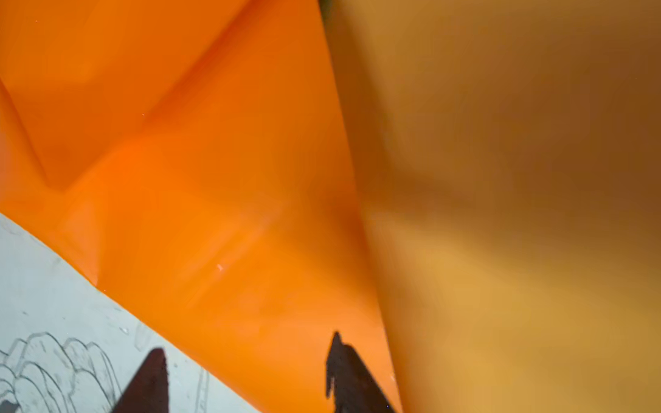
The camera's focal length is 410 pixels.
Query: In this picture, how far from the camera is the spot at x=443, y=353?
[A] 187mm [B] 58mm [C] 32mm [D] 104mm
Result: [A] 187mm
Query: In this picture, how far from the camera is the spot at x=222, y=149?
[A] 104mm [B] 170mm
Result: [B] 170mm
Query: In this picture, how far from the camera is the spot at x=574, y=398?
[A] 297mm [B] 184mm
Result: [B] 184mm
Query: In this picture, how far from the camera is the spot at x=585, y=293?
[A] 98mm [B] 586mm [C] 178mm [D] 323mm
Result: [C] 178mm
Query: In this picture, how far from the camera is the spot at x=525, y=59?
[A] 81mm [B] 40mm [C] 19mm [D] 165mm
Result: [D] 165mm
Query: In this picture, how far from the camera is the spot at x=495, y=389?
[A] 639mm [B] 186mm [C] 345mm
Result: [B] 186mm
